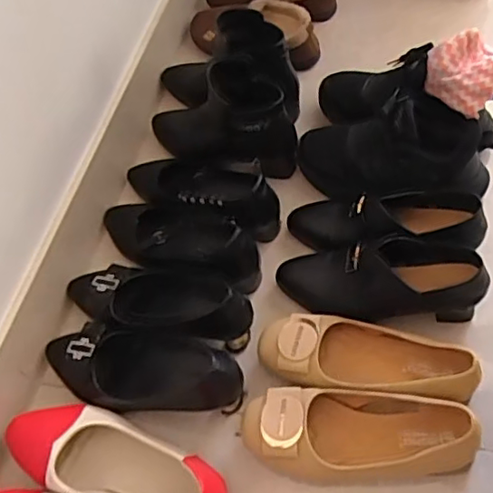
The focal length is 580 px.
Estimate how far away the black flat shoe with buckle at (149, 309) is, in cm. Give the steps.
Opposite edges: (67, 284), (253, 322)
Actual size across the view ≈ 23.2 cm
Size in the image = √((253 − 67)² + (322 − 284)²) = 190 px
Distance = focal length × actual size ÷ size in the image = 580 × 23.2 ÷ 190 = 70.8 cm
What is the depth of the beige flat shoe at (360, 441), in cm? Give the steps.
Opposite edges: (240, 431), (481, 444)
Actual size across the view ≈ 25.3 cm
Size in the image = √((481 − 240)² + (444 − 431)²) = 241 px
Distance = focal length × actual size ÷ size in the image = 580 × 25.3 ÷ 241 = 60.9 cm
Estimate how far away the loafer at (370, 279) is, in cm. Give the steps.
Opposite edges: (275, 279), (489, 279)
Actual size across the view ≈ 25.3 cm
Size in the image = 489 − 275 = 214 px
Distance = focal length × actual size ÷ size in the image = 580 × 25.3 ÷ 214 = 68.6 cm
